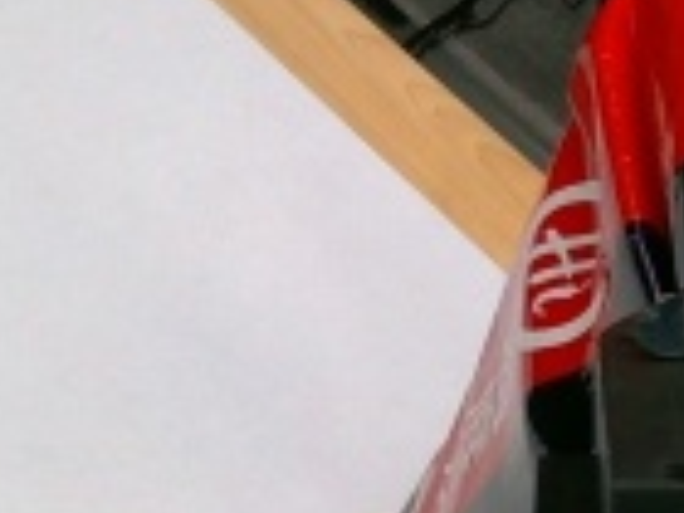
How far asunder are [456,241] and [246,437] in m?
0.124

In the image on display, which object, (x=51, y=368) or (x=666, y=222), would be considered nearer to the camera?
(x=666, y=222)

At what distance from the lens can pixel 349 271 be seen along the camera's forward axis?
41.5 cm

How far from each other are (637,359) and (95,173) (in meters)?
0.351

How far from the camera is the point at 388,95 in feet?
1.675

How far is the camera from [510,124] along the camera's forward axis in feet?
4.891

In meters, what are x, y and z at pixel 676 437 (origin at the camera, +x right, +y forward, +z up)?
(0.026, 0.080, -0.014)

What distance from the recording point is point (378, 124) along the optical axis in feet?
1.627

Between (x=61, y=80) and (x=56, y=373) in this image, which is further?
(x=61, y=80)

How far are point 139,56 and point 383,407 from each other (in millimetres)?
188

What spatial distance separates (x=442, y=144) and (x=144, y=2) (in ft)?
0.454

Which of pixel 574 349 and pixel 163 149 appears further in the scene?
pixel 163 149

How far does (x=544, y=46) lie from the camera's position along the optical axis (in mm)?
1621

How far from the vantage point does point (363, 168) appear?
45.2 centimetres

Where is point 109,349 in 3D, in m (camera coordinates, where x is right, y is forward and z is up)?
(-0.073, 0.377, -0.031)

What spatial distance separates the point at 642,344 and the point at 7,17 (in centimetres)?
41.6

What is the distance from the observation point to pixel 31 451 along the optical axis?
34.9 centimetres

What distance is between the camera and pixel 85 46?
1.535ft

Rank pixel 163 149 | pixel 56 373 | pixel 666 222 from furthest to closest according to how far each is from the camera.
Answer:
pixel 163 149 → pixel 56 373 → pixel 666 222

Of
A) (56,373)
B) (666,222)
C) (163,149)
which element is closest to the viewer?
(666,222)

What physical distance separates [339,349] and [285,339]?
0.062ft

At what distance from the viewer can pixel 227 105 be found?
0.461 m

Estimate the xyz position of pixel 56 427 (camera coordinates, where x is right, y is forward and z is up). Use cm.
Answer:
(-8.5, 35.6, -5.4)
